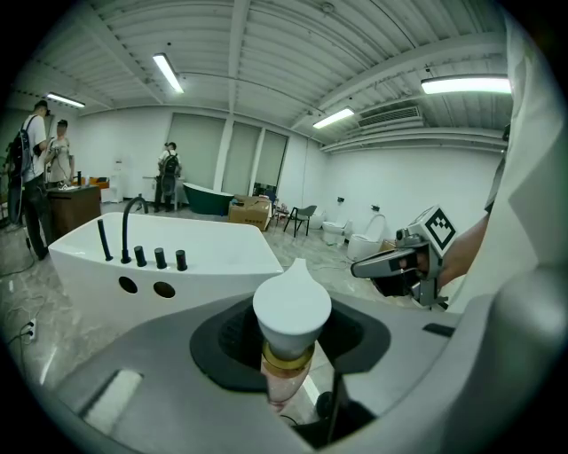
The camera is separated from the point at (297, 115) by 296.8 centimetres.
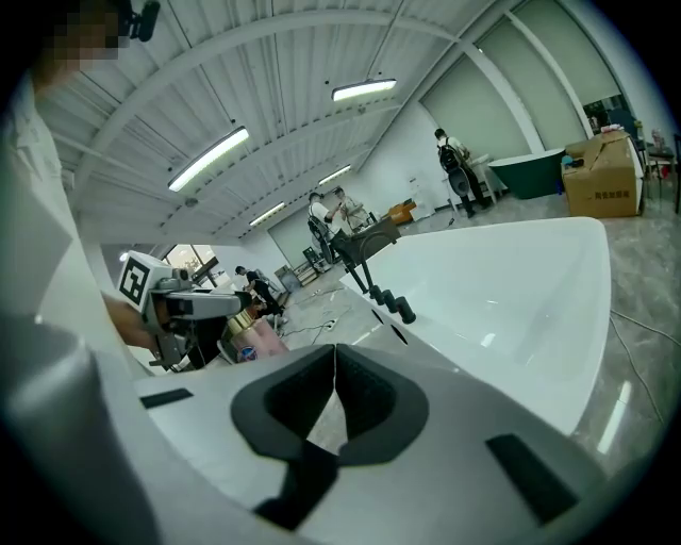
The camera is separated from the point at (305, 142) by 285.1 centimetres.
